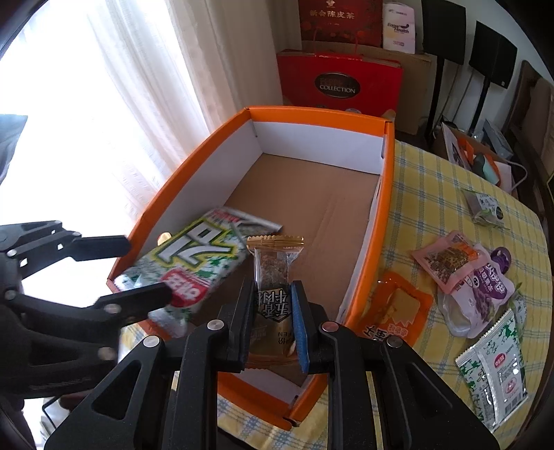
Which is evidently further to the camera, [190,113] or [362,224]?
[190,113]

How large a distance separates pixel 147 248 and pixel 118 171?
0.25 metres

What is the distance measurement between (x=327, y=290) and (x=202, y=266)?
0.342ft

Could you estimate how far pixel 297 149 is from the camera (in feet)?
0.81

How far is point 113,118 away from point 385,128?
383mm

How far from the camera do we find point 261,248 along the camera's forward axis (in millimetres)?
139

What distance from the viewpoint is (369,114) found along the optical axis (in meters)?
0.46

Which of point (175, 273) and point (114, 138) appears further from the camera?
point (114, 138)

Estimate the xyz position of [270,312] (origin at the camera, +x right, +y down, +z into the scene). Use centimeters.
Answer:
(-0.1, 4.3, 10.6)

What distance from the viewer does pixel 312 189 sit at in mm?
231

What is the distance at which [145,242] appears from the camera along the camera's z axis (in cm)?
16.9

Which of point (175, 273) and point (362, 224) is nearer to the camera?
point (175, 273)

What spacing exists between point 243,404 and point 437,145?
724mm

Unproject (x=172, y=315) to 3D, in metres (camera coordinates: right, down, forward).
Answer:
(-0.065, 0.056, 0.120)

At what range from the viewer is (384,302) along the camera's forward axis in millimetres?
152

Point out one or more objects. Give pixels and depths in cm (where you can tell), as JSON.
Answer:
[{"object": "red gift box", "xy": [339, 83], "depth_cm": 41.7}, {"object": "green-white sachet", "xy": [495, 370]}, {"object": "green-and-white snack packet", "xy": [194, 263], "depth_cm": 15.6}, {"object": "yellow checked cloth", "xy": [433, 194], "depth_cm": 20.4}, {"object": "gold-and-clear snack bar", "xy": [277, 263]}, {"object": "orange box", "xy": [319, 113], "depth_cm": 19.2}]

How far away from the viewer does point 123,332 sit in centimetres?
18.1

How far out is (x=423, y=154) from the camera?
23.5 centimetres
